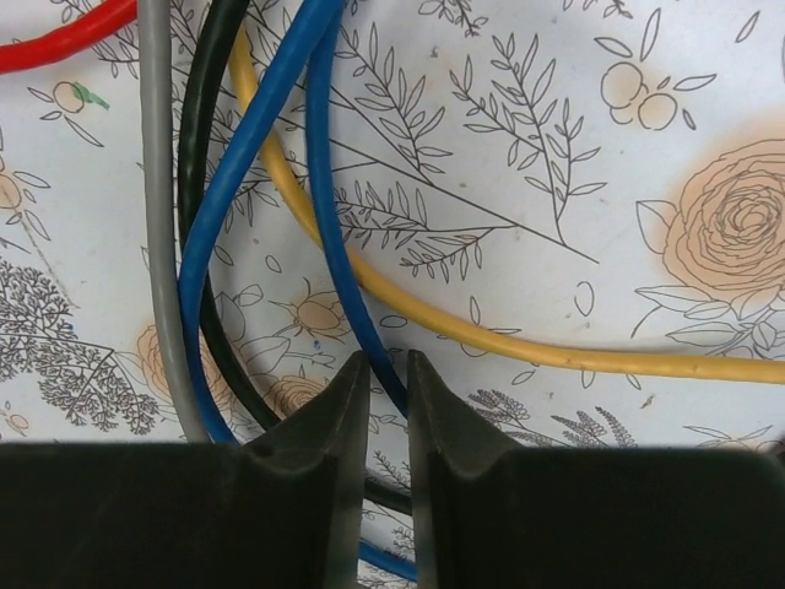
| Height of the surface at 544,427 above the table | 0 mm |
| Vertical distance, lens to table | 124 mm |
